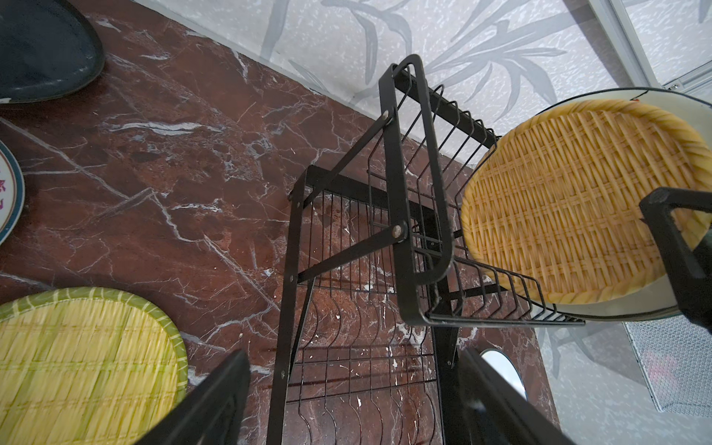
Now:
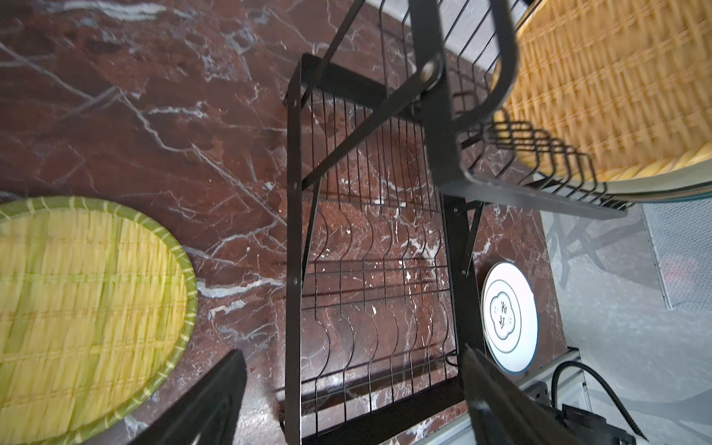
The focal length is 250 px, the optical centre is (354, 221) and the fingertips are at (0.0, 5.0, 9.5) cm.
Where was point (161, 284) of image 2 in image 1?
[154, 373]
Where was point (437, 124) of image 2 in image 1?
[403, 270]
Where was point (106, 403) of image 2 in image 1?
out of view
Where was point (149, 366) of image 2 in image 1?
out of view
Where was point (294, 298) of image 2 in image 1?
[280, 392]
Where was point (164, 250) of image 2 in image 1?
[163, 338]
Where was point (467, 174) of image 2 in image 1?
[424, 318]
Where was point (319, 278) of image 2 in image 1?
[306, 367]
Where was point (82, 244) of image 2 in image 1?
[90, 331]
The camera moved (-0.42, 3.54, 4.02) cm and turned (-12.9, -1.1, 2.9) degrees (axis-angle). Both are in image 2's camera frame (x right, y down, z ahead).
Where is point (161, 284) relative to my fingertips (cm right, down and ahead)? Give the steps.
Match in image 1: (154, 373)
Lens distortion: small, but non-square pixels can throw off triangulation
Estimated depth ≈ 23.6 cm
Right of the camera ≈ -18.3 cm
Down from the camera ≈ 5.6 cm
From the fingertips = (right, down, depth) − fingertips = (-18.3, 5.6, 23.6) − (0.0, 5.0, 9.5) = (-18.3, 0.6, 14.1) cm
If I closed now, would that point be between the fingertips? no
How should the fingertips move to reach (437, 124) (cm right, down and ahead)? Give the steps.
Match in image 1: (403, 270)
Lens distortion: small, but non-square pixels can throw off triangulation
Estimated depth ≈ 11.9 cm
Right of the camera ≈ 4.0 cm
Down from the camera ≈ -4.3 cm
From the fingertips = (right, down, depth) − fingertips = (4.0, -4.3, 11.9) − (0.0, 5.0, 9.5) = (4.0, -9.3, 2.4) cm
If I closed now, would that point be between the fingertips? no
